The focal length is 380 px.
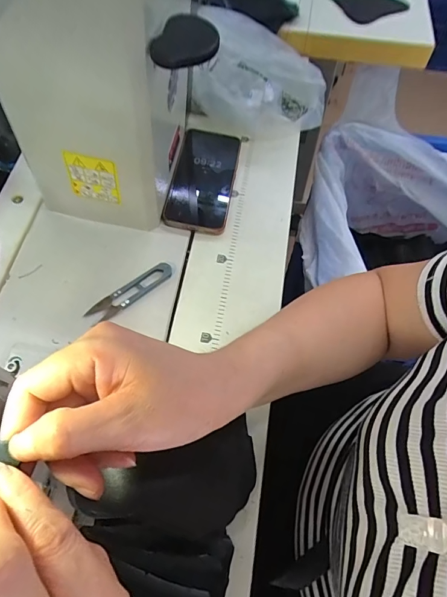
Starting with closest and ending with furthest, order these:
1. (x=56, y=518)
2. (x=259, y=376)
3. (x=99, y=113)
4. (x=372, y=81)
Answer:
1. (x=56, y=518)
2. (x=259, y=376)
3. (x=99, y=113)
4. (x=372, y=81)

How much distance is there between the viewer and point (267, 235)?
0.453 metres

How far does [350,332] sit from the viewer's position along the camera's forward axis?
0.295 meters

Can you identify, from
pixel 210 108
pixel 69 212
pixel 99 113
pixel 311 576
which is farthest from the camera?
pixel 210 108

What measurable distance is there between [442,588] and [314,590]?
0.748ft

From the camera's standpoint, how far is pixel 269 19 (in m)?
0.606

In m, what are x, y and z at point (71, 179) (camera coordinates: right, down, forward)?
(-0.153, -0.119, 0.384)

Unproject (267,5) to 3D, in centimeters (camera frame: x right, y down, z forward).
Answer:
(6.9, -45.6, 59.7)

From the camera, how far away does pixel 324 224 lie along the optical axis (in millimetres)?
652

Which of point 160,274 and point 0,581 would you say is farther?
point 160,274

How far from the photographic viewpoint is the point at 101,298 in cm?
40.4

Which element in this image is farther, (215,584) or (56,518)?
(215,584)

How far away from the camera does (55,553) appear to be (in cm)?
14.3

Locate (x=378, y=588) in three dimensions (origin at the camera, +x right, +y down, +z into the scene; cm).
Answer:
(8.3, 15.6, 19.8)

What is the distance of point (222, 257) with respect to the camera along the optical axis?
0.441 meters

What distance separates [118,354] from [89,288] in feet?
0.804

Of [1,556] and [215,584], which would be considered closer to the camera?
[1,556]

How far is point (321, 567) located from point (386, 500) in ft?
0.639

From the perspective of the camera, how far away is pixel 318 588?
0.353 m

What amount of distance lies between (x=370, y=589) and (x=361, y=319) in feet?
0.574

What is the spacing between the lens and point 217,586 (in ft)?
0.821

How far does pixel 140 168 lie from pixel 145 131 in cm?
3.9

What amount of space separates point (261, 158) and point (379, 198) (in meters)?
0.489
